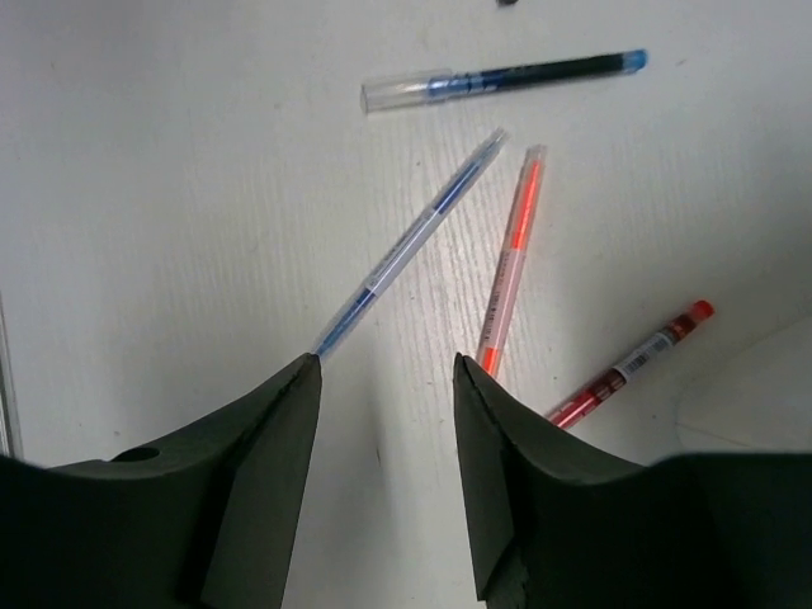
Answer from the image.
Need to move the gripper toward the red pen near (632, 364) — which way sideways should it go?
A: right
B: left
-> A
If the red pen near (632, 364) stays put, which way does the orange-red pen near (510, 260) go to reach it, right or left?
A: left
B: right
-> B
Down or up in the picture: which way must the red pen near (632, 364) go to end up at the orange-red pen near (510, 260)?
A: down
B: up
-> B
